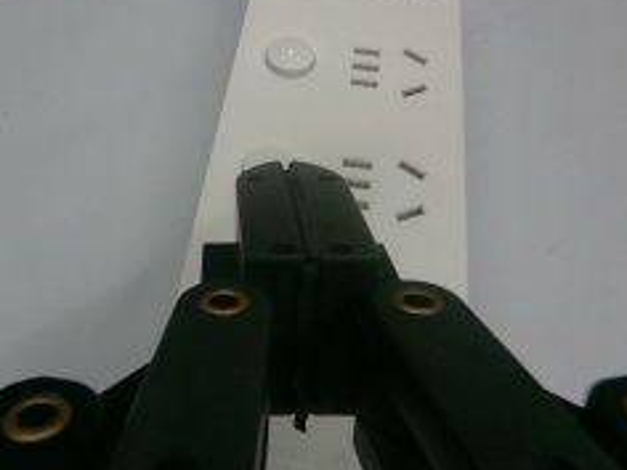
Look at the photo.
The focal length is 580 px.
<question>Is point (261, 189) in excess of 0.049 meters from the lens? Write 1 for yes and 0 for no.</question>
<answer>1</answer>
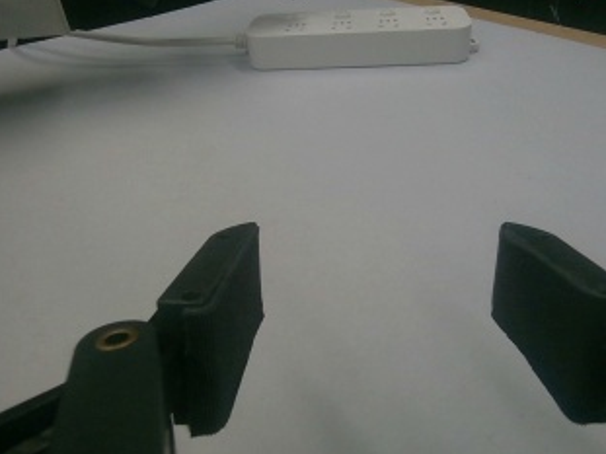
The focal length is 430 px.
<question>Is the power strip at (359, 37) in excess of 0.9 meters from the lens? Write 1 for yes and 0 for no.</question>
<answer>0</answer>
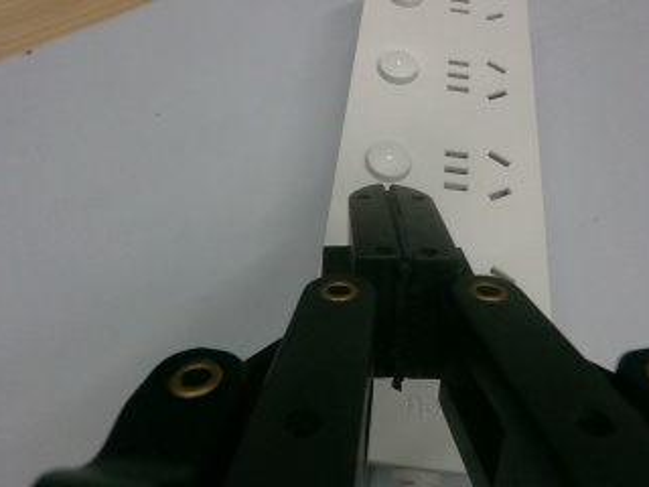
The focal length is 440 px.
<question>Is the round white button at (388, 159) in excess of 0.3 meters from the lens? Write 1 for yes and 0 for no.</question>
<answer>0</answer>
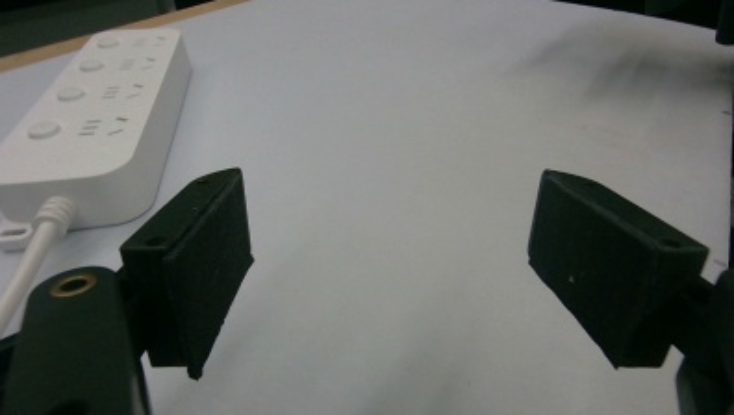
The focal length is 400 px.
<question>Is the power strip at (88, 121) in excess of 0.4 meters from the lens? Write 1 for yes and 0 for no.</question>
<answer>0</answer>
